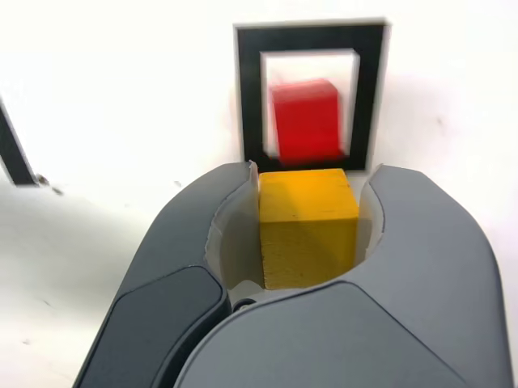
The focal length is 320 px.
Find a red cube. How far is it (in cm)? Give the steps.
Location: (307, 119)
Edges: (276, 124), (341, 117)
Span in pixels = √((341 - 276)² + (124 - 117)²) = 65 px
Actual span ≈ 3.8 cm
Distance = focal length · actual span / span in pixels = 320 · 3.8 / 65 = 18.7 cm
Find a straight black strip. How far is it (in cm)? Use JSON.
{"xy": [14, 151], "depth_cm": 24.0}
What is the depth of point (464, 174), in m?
0.244
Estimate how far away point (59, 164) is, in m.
0.245
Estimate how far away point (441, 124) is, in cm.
22.6
